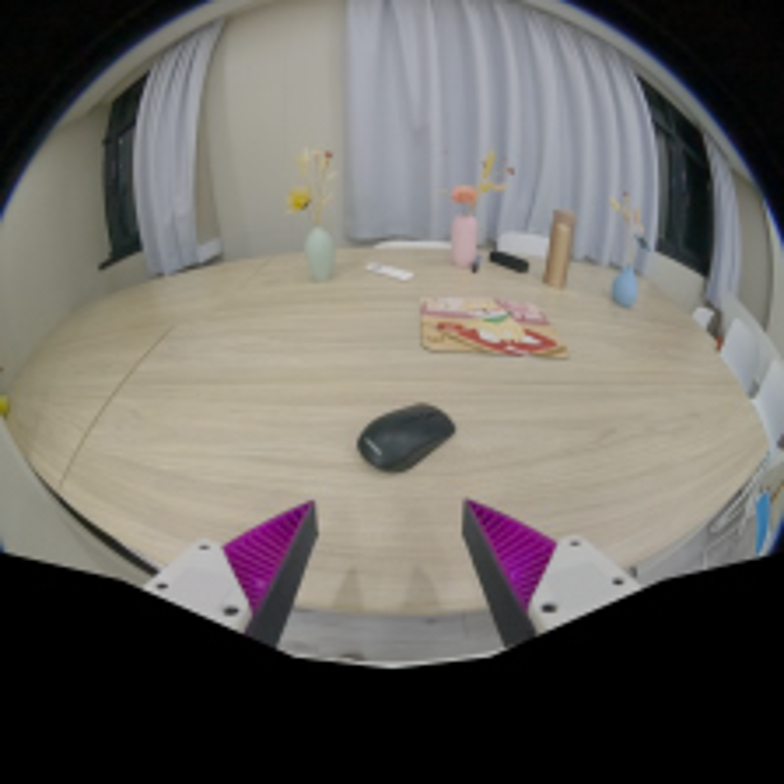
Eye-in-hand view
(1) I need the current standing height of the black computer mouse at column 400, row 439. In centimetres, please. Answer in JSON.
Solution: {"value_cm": 2.8}
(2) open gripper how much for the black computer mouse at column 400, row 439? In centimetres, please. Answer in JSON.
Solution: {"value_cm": 5.5}
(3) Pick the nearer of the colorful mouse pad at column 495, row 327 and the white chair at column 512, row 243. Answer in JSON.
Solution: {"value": "colorful mouse pad"}
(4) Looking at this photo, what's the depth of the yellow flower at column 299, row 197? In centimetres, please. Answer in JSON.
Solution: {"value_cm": 55.4}
